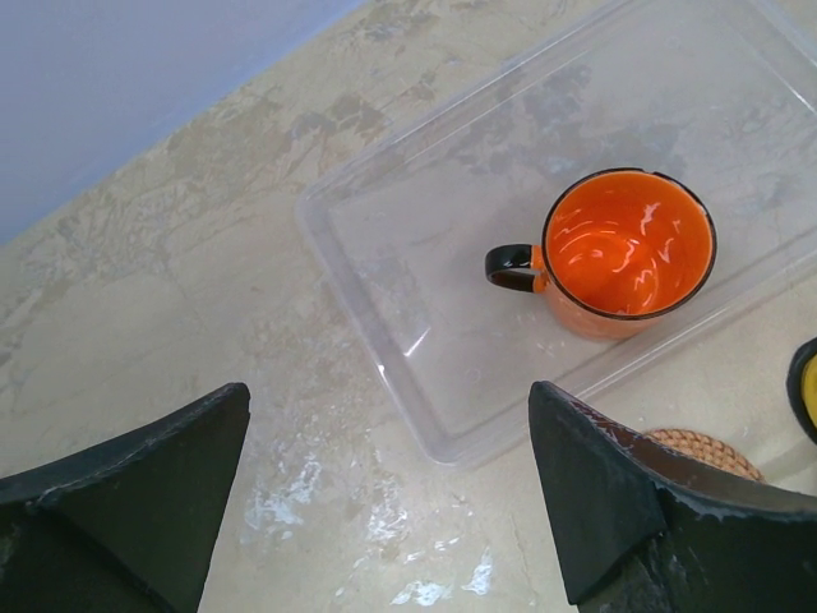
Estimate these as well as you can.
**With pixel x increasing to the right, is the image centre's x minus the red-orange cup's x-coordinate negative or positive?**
negative

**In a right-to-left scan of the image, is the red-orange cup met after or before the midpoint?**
before

